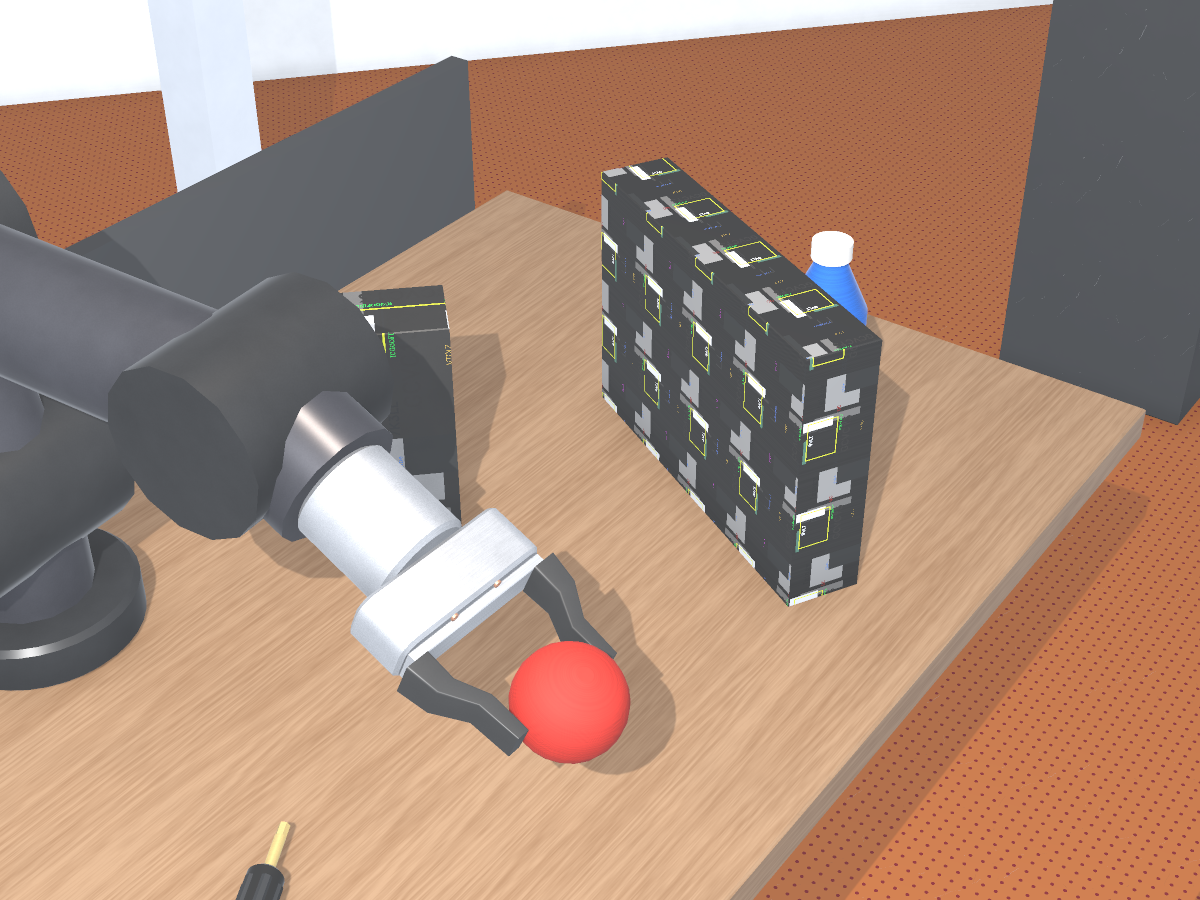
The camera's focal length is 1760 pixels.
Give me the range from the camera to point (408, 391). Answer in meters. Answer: 1.21 meters
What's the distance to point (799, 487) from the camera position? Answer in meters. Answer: 1.16 meters
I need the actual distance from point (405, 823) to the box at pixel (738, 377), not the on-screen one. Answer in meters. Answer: 0.37 meters
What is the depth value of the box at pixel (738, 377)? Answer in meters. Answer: 1.19 meters
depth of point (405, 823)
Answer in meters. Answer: 1.05 meters
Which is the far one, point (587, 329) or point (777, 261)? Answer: Point (587, 329)
